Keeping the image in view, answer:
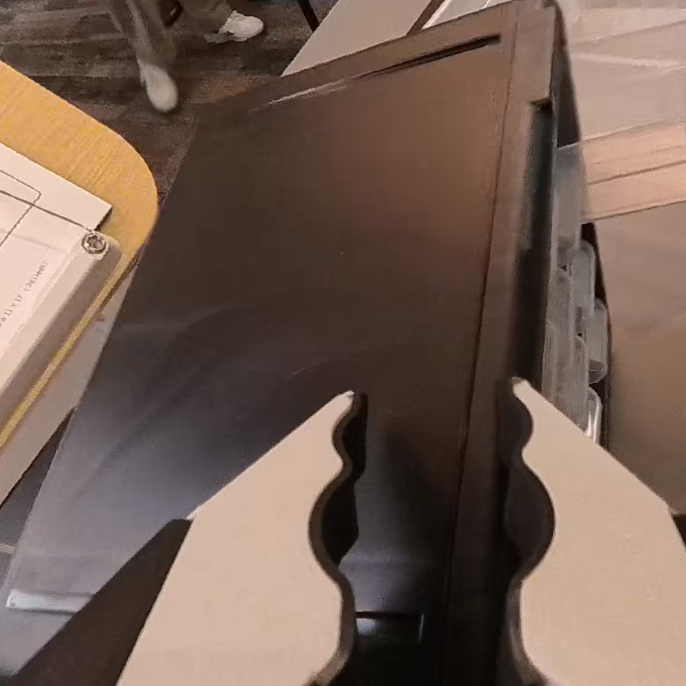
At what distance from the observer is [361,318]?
0.183 metres

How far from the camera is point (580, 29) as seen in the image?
0.588 m

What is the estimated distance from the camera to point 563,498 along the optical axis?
0.089m

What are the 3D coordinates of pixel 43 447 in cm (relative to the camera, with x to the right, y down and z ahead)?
(-26.5, 10.2, 59.4)

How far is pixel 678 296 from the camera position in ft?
1.251

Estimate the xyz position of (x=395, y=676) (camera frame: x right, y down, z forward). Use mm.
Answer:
(11, 70, 118)

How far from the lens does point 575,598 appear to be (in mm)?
71

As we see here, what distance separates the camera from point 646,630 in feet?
0.213

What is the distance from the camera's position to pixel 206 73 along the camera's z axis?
264.3 cm

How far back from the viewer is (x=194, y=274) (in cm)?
23.4

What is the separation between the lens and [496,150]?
0.199 m

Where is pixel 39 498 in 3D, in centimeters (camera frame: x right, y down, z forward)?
(-9.3, 5.1, 20.3)
